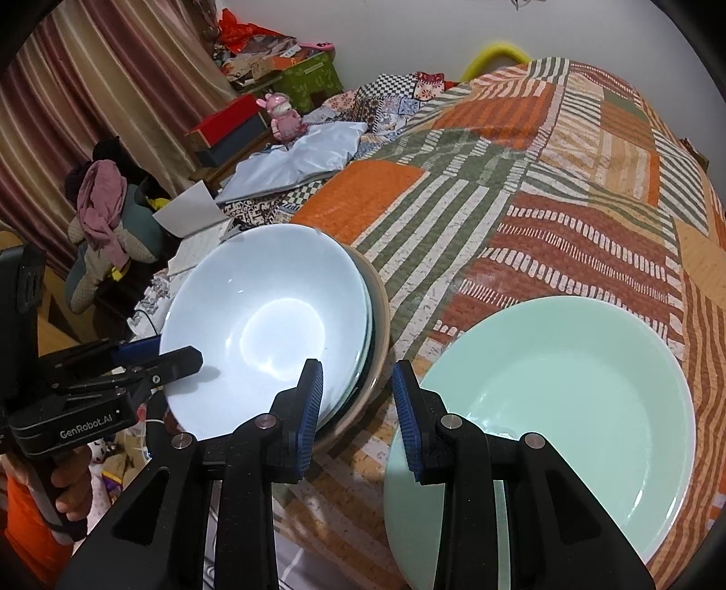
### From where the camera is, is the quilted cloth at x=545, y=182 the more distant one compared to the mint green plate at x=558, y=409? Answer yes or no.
yes

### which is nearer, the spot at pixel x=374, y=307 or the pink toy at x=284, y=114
The spot at pixel x=374, y=307 sits closer.

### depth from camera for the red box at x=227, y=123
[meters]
Approximately 0.785m.

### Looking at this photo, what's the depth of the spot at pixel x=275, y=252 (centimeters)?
Its depth is about 17.8cm.

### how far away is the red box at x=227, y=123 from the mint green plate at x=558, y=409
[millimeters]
roughly 1125mm

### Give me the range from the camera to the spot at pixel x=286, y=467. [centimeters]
I'd say 6.5cm.

